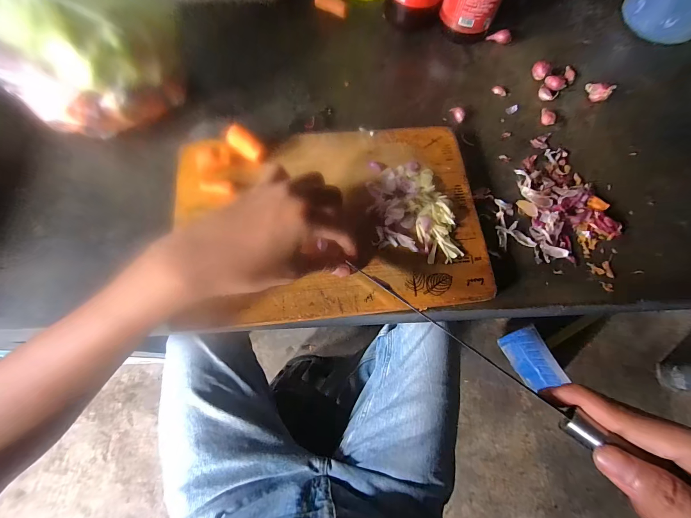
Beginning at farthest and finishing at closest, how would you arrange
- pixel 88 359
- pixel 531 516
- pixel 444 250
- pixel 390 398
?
pixel 531 516 → pixel 390 398 → pixel 444 250 → pixel 88 359

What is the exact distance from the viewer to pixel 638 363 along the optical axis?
105.4cm

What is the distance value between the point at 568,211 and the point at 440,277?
175 millimetres

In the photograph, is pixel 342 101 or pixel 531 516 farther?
pixel 531 516

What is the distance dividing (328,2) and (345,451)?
0.651m

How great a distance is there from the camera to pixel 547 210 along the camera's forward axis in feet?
1.037

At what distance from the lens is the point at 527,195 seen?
0.325 m

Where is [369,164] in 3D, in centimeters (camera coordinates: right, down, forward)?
(2.6, -10.0, 31.8)

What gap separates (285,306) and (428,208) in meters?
0.166

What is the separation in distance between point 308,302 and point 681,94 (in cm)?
64.3

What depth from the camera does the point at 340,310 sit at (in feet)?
0.876

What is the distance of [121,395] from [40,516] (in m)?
0.349

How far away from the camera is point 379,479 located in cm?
42.6

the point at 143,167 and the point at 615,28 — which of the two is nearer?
the point at 143,167

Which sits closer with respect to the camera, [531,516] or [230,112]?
[230,112]

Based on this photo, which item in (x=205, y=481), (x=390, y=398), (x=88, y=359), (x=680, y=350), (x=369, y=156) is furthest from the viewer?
(x=680, y=350)

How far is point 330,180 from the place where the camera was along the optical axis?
0.306 metres

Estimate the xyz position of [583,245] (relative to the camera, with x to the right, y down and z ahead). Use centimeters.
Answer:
(25.0, -1.5, 31.6)

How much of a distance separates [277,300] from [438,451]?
376mm

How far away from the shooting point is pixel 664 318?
1.129 meters

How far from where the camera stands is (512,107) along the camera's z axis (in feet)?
1.206

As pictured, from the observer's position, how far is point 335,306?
0.879 ft

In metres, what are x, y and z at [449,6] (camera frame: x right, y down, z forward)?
(0.130, -0.315, 0.376)
